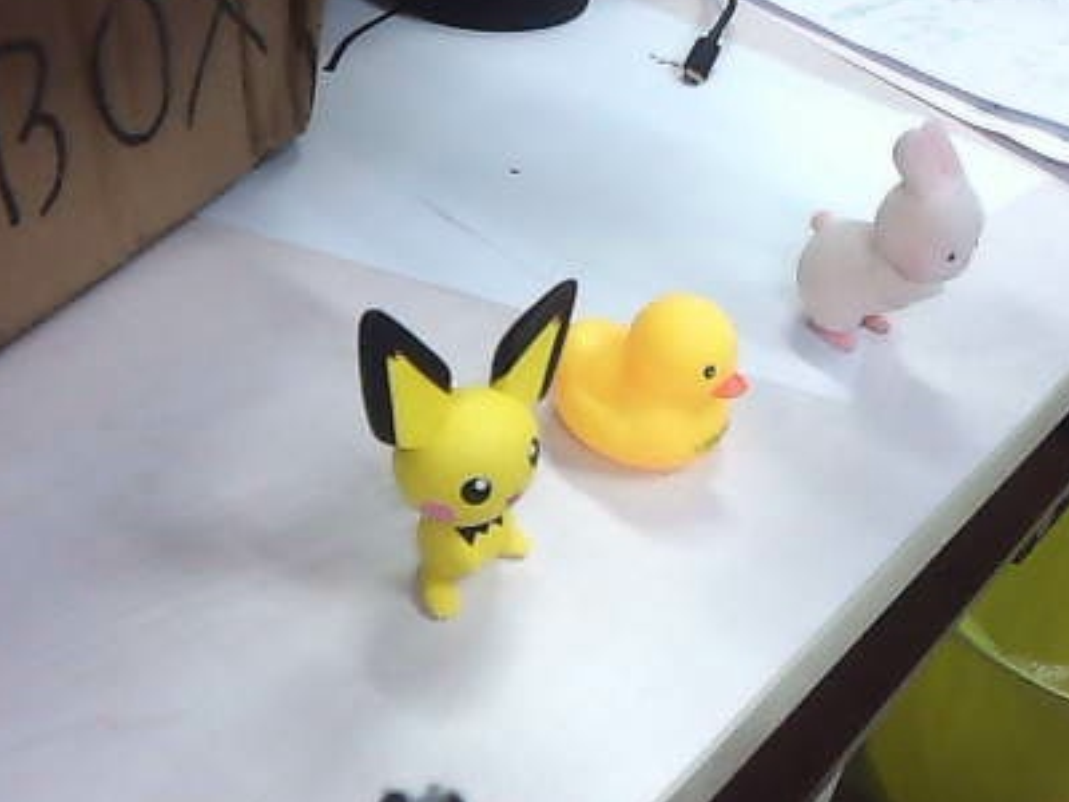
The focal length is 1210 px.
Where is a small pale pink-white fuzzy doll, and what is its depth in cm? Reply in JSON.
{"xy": [864, 271], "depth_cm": 35.0}
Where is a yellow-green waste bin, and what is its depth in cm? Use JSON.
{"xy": [1038, 717], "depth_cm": 80.2}
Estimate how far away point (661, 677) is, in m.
0.260
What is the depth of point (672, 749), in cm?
24.5
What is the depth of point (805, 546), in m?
0.296
